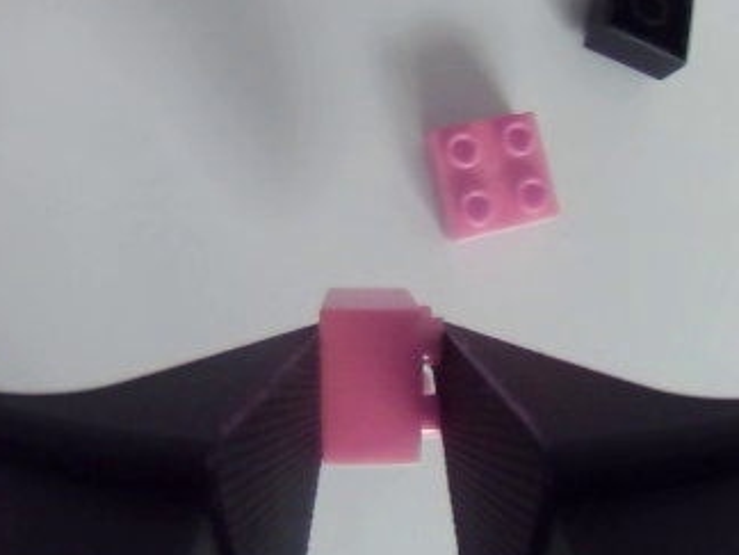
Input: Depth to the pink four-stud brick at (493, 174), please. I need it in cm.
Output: approx. 14 centimeters
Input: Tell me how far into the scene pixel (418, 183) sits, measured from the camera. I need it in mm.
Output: approx. 159 millimeters
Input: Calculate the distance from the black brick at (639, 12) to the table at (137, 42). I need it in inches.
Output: approx. 7 inches
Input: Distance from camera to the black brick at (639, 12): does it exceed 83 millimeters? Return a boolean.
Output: true
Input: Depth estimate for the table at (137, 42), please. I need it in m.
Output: approx. 0.16 meters
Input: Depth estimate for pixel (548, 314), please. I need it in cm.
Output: approx. 16 centimeters
